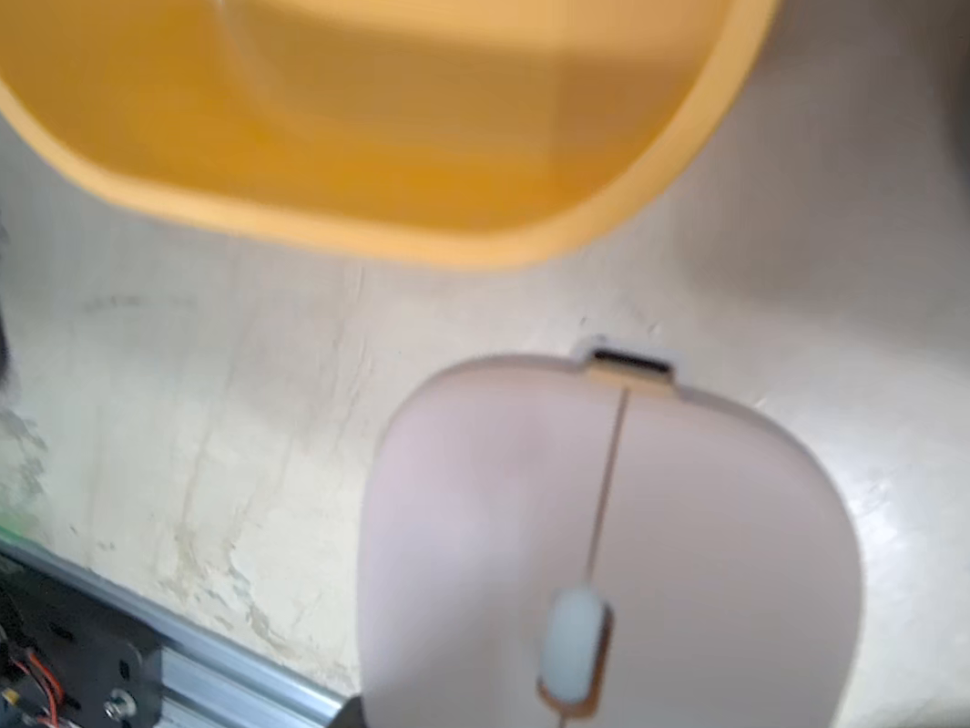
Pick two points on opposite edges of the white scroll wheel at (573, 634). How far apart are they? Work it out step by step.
Physical span ≈ 1.4 cm
Edges: (561, 703), (583, 587)
Apparent span = √((583 − 561)² + (703 − 587)²) = 118 px
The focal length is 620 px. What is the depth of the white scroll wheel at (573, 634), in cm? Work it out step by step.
Distance = focal length × physical span ÷ apparent span = 620 × 1.4 ÷ 118 = 7.4 cm
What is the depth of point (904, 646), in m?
0.179
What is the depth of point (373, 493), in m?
0.077
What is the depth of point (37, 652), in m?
0.289
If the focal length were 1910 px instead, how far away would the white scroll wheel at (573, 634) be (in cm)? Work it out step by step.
Distance = focal length × physical span ÷ apparent span = 1910 × 1.4 ÷ 118 = 22.7 cm
